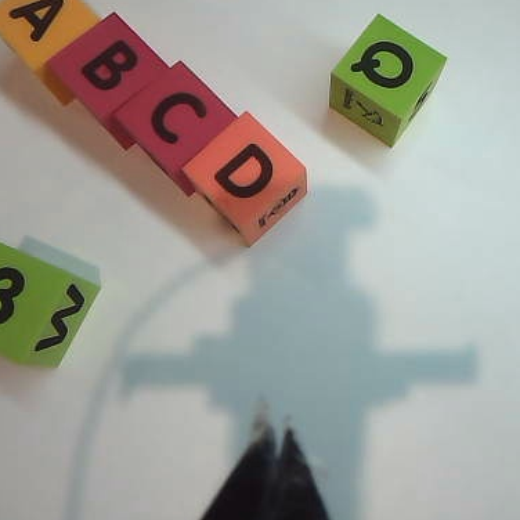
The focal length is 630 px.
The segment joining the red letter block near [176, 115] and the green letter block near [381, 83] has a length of 121 mm.
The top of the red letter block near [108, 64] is 51 mm above the table.
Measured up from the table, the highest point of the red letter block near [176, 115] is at 51 mm.
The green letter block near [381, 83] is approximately 55 mm in width.
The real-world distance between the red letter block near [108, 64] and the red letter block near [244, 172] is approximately 104 mm.
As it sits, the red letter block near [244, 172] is 51 mm tall.
